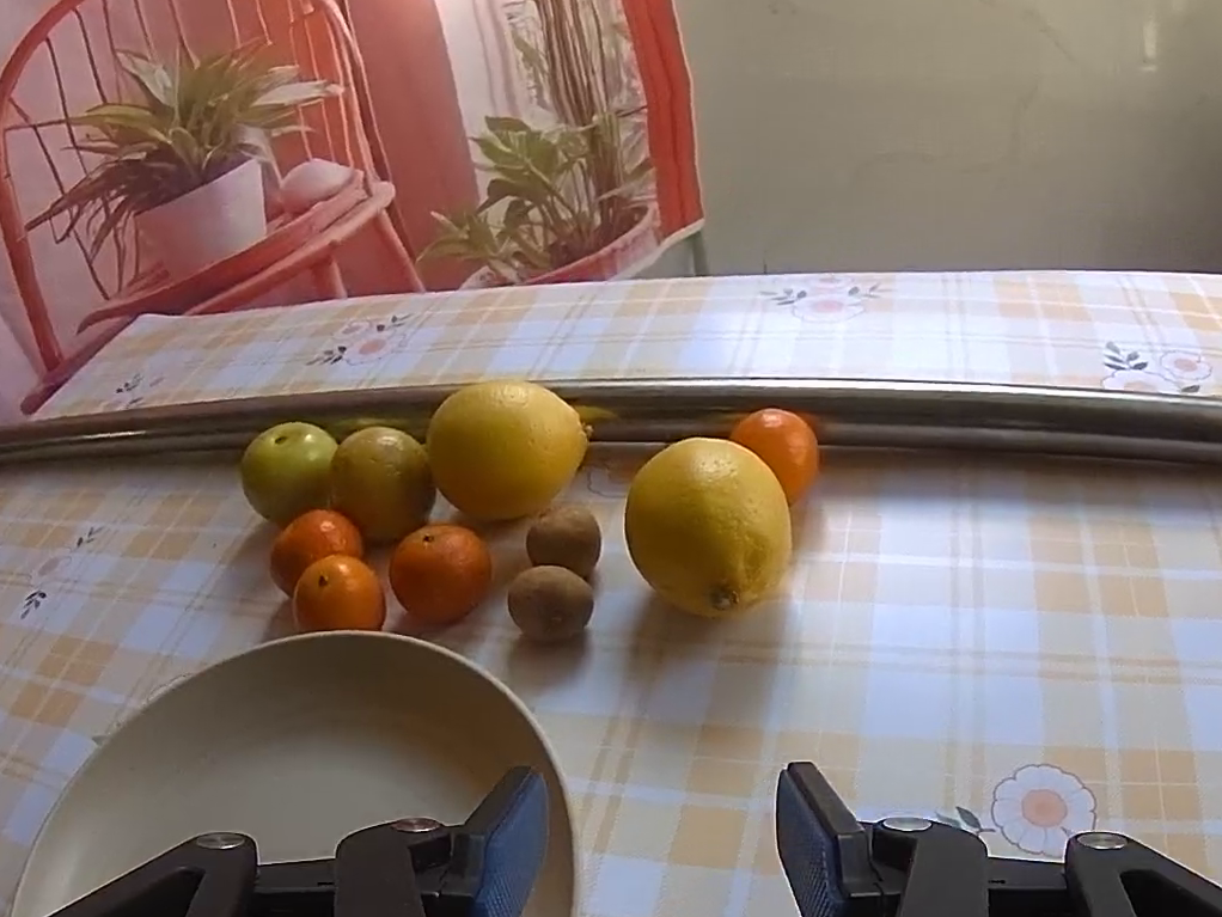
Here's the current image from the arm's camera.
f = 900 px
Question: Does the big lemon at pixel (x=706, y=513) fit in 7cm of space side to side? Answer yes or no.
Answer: yes

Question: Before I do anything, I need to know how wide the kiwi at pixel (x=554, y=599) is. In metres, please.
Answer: Maybe 0.030m.

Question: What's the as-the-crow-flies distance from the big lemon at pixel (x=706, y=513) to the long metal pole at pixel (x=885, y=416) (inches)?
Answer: Straight line: 4.2in.

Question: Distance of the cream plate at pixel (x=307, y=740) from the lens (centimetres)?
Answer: Roughly 29.0cm.

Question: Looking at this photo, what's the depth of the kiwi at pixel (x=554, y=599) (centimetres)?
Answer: It's 30.5cm away.

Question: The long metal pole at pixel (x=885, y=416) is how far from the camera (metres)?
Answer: About 0.346m.

